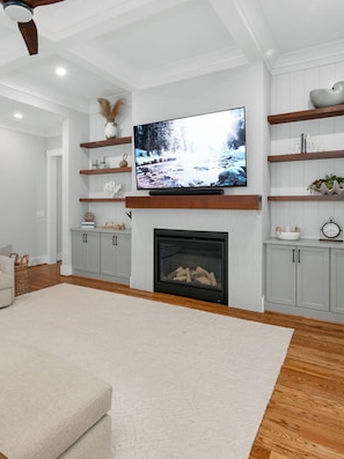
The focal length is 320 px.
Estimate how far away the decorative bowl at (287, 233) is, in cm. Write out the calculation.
Endpoints: (274, 233), (300, 233)
True size ≈ 29.7 cm
Apparent size = 300 - 274 = 26 px
Depth = focal length × true size / apparent size = 320 × 29.7 / 26 = 365.5 cm
